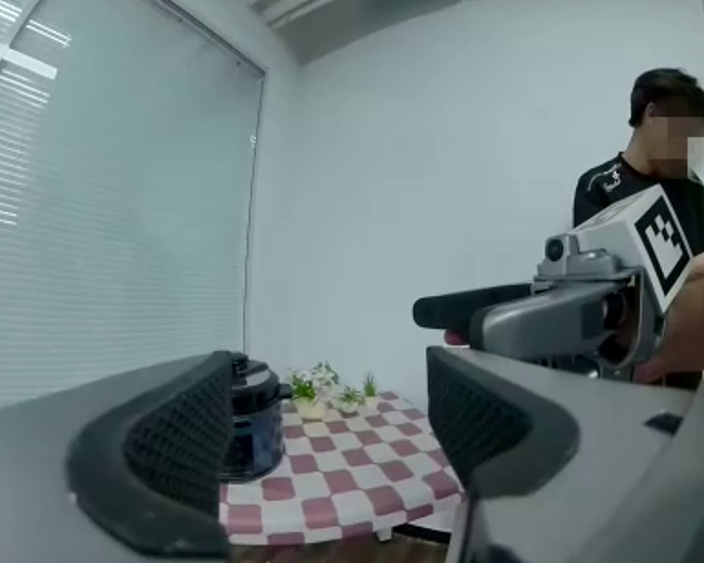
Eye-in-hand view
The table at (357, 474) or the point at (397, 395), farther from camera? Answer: The point at (397, 395)
